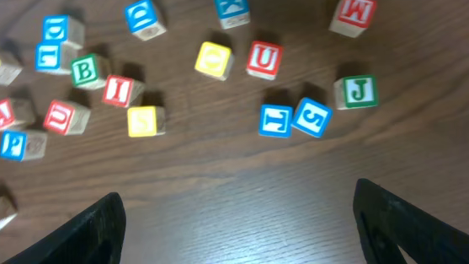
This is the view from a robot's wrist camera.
**Which vertical line of a 3x3 composition grid lies farther from the blue-edged block near 312,113: right or left?
(A) right (B) left**
B

**From the camera's view, which side of the blue-edged block near 312,113 should I push, left or right, to slide it away from the yellow cube near 215,57?
(A) left (B) right**
A

